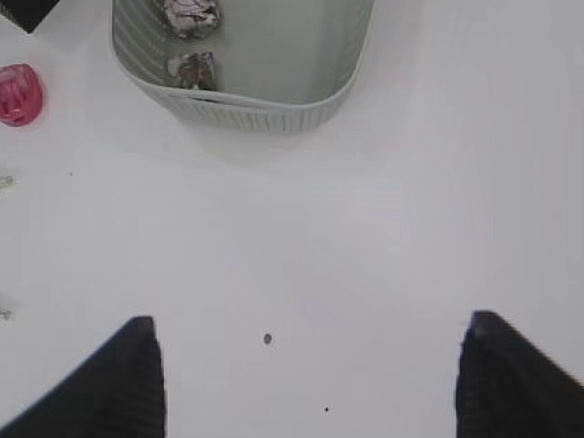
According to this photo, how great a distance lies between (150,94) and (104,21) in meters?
0.123

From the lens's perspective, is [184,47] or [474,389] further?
[184,47]

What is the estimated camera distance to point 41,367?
1.466 ft

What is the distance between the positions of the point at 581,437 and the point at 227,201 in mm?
396

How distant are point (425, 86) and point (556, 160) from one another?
10.5cm

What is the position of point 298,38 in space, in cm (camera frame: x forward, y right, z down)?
(48.3, 0.4, -13.1)

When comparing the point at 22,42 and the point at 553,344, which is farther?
the point at 22,42

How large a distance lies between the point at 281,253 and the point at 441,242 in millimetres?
109

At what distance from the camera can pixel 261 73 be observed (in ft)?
1.570

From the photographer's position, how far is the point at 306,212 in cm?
46.2

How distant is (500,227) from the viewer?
456 millimetres

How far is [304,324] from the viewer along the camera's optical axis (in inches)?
17.63

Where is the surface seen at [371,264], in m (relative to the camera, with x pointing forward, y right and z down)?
(0.454, 0.054, 0.030)

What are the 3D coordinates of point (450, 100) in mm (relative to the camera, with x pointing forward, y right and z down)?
(473, 114, -85)

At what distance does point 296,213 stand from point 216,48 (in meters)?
0.135

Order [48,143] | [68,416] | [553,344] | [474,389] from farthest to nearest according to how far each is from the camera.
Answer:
[48,143]
[553,344]
[474,389]
[68,416]

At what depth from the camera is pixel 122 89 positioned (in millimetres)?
482

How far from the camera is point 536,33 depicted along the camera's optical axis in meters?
0.480

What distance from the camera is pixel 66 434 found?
82mm

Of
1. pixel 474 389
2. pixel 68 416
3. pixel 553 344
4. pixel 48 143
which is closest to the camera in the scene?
pixel 68 416

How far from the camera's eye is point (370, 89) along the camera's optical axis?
47.7 cm

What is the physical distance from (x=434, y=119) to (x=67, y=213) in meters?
0.263

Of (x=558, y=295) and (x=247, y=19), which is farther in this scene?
(x=247, y=19)
